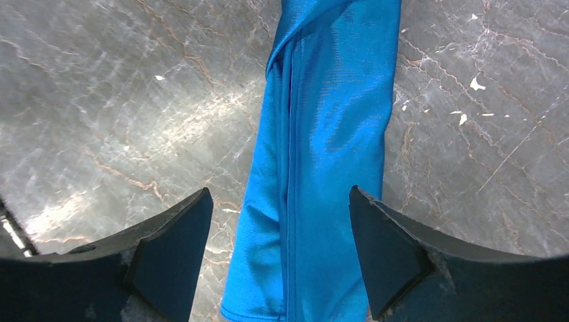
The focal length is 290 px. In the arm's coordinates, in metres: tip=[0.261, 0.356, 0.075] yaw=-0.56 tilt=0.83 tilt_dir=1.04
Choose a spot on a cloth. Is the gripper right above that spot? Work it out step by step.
Cloth: at (278, 194)
Spot straight below the gripper: (283, 181)
Gap right in the image ≈ -0.004 m
Gap up in the image ≈ -0.009 m
Image right, in the arm's axes = (cos(yaw), sin(yaw)) = (cos(-0.56), sin(-0.56)) = (0.847, -0.531)
Image up, in the arm's axes = (-sin(yaw), cos(yaw)) = (0.531, 0.847)
Move = gap right × image right + gap up × image up = -0.004 × (0.847, -0.531) + (-0.009) × (0.531, 0.847) = (-0.008, -0.005) m
New position = tip + move = (0.261, 0.356) + (-0.008, -0.005) = (0.253, 0.351) m
Distance to move = √((-0.008)² + (-0.005)²) = 0.009 m
Lined up (within 0.02 m)? 0.009 < 0.02, so yes
